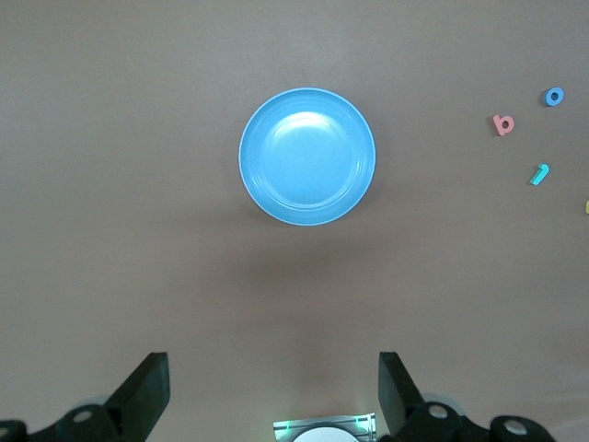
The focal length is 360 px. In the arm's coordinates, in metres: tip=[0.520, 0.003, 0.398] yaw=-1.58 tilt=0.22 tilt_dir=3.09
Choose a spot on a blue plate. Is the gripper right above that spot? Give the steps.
Blue plate: at (307, 154)
Spot straight below the gripper: (291, 186)
Gap right in the image ≈ 0.026 m
Gap up in the image ≈ 0.047 m
Image right, in the arm's axes = (cos(yaw), sin(yaw)) = (cos(-1.58), sin(-1.58)) = (-0.009, -1.000)
Image up, in the arm's axes = (-sin(yaw), cos(yaw)) = (1.000, -0.009)
Move = gap right × image right + gap up × image up = 0.026 × (-0.009, -1.000) + 0.047 × (1.000, -0.009) = (0.047, -0.026) m
Target = tip + move = (0.520, 0.003) + (0.047, -0.026) = (0.567, -0.023) m
Distance to move = √(0.047² + (-0.026)²) = 0.054 m
Lined up (within 0.02 m)? 0.054 ≥ 0.02, so no
